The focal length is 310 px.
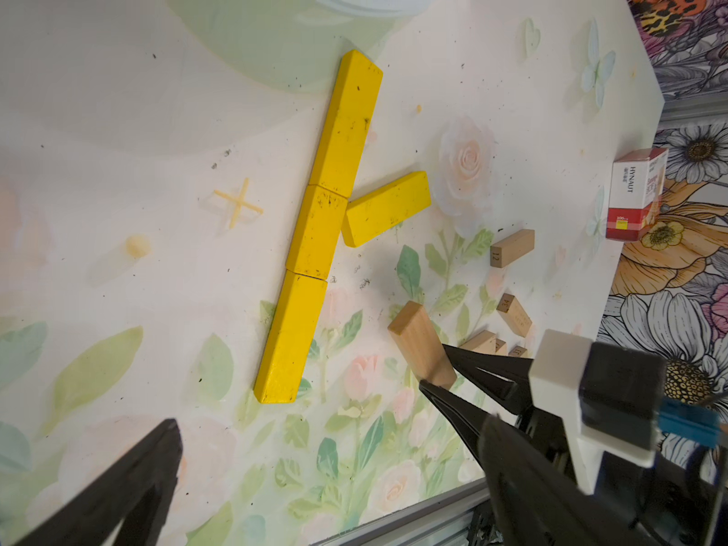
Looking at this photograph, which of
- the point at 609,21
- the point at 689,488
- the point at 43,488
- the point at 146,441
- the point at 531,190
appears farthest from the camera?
the point at 609,21

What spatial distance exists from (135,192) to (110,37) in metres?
0.07

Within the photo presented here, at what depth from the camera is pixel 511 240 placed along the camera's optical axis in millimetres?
395

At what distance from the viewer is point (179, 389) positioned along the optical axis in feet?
0.62

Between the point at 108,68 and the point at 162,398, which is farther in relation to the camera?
the point at 162,398

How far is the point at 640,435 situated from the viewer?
14.3 cm

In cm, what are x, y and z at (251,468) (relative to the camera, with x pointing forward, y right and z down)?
(23.5, -8.9, 14.3)

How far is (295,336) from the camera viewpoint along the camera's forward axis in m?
0.22

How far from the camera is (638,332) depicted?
71.9cm

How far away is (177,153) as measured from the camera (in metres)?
0.16

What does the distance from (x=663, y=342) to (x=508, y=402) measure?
0.67 metres

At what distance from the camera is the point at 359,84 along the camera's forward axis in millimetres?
213

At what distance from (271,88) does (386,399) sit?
0.914ft

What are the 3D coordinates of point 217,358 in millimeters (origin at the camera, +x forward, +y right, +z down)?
(201, -101, 55)

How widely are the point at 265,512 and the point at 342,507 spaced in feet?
0.30

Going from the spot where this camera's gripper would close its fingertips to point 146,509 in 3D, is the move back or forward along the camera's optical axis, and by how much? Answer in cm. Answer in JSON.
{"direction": "back", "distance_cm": 1.9}

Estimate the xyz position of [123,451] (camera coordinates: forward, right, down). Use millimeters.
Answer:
(176, -148, 102)

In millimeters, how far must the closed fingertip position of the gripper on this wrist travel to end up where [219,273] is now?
136

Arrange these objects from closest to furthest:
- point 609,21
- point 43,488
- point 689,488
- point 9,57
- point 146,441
point 146,441 → point 9,57 → point 43,488 → point 689,488 → point 609,21

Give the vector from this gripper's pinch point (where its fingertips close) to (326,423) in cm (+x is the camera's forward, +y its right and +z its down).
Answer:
(17.9, -2.5, 7.8)

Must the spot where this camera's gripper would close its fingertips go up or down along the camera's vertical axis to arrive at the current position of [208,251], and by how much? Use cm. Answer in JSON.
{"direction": "up", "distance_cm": 6.0}

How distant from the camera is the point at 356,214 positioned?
0.23 m

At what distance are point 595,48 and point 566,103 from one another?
10.1 centimetres

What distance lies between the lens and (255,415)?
228mm

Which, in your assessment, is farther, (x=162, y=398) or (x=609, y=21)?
(x=609, y=21)

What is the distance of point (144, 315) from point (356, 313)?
15.9 cm

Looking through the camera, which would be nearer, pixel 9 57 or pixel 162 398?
pixel 9 57
